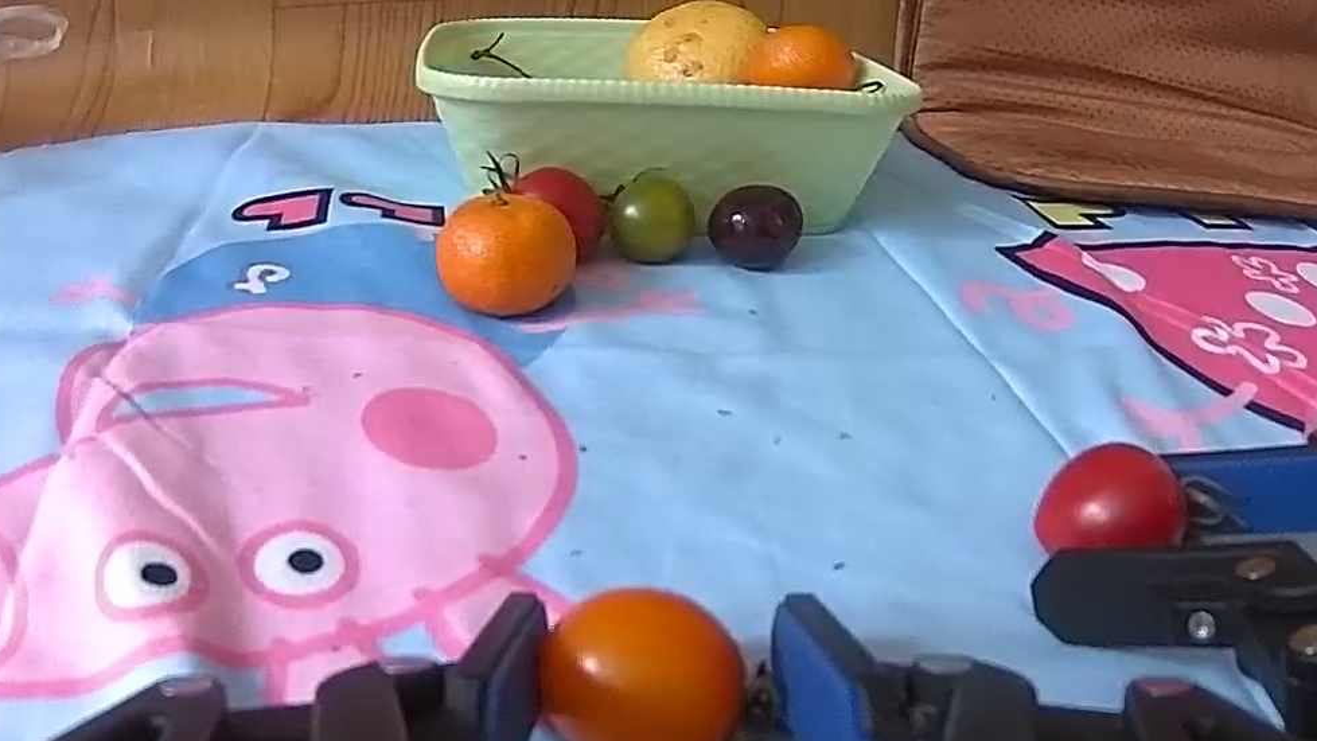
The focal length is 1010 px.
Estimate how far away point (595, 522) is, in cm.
20.0
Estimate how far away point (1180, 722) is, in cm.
8.4
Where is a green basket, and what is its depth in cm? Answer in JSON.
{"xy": [572, 108], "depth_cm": 29.4}
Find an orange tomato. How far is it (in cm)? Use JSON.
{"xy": [639, 673], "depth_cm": 13.3}
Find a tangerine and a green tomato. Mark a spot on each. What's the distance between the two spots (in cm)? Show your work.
Tangerine: pixel (505, 254), depth ≈ 26.0 cm
Green tomato: pixel (654, 217), depth ≈ 30.3 cm
Difference across the image ≈ 4.2 cm
Depth difference = 30.3 - 26.0 = 4.3 cm
Total distance = √(difference across the image² + depth difference²) = √(4.2² + 4.3²) = 6.0 cm
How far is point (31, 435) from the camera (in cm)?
20.3
